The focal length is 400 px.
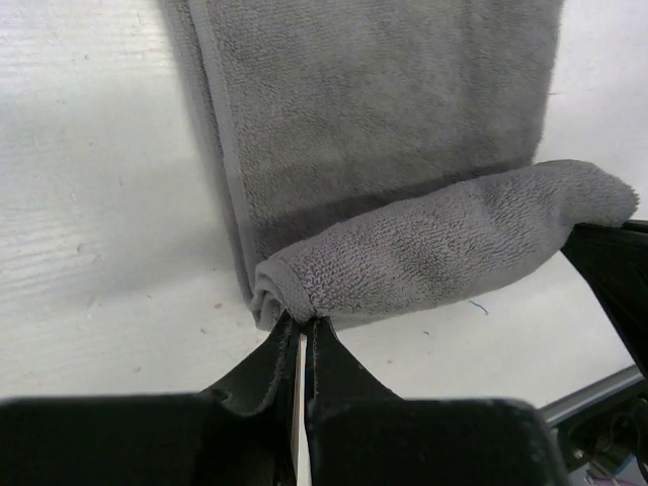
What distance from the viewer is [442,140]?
217 mm

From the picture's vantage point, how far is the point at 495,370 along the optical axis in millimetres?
312

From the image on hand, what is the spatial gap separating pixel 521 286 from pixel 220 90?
0.242 meters

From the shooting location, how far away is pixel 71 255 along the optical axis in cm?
16.6

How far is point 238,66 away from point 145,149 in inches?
2.05

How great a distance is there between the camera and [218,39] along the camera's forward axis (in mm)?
158

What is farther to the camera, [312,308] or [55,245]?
[55,245]

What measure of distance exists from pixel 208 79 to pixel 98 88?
0.041 metres

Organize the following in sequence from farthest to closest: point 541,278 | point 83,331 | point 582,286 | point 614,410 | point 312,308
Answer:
point 614,410 → point 582,286 → point 541,278 → point 83,331 → point 312,308

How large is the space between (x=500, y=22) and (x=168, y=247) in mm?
204

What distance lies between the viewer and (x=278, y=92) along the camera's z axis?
17.5cm

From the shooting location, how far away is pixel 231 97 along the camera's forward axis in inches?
6.62

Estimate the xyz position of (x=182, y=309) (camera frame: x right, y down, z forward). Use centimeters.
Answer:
(-7.3, 3.1, 19.3)

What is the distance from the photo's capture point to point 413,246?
0.495ft

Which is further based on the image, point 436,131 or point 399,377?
point 399,377

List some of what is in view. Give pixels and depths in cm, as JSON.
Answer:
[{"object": "grey terry towel", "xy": [404, 111], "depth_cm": 20.2}]

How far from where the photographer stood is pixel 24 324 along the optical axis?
0.551 ft

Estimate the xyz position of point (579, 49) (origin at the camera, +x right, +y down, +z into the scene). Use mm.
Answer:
(150, -118, 234)
